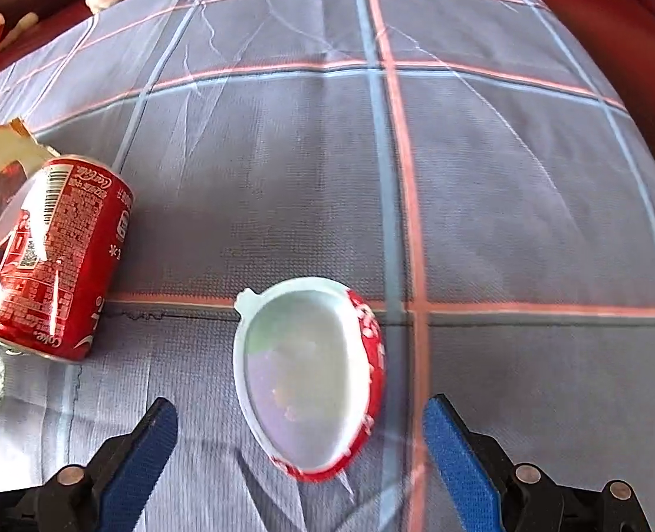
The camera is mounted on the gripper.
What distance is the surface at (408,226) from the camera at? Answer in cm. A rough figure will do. About 16 cm.
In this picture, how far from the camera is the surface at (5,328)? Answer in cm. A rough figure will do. About 11 cm.
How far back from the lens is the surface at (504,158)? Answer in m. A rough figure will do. About 0.18 m.
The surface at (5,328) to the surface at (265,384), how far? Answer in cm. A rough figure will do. About 12 cm.
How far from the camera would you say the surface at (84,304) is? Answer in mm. About 136 mm.
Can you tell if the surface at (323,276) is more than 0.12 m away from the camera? Yes.
